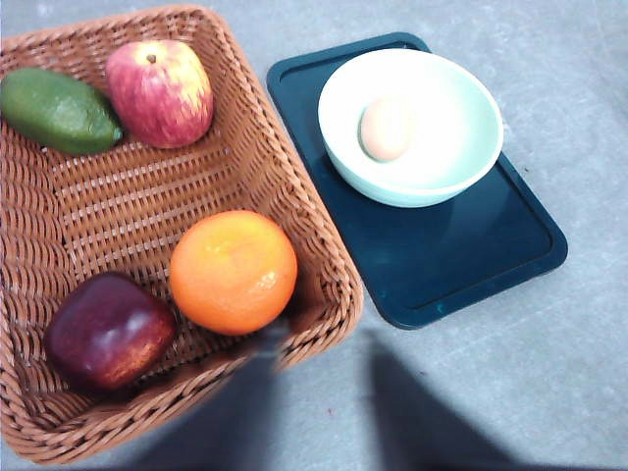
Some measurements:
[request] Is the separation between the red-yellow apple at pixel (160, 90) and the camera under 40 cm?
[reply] yes
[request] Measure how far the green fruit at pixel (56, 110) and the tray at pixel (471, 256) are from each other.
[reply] about 31.4 cm
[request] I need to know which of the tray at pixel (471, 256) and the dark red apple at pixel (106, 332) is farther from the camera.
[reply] the tray
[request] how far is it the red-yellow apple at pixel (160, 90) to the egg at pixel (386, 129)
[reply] about 18.1 cm
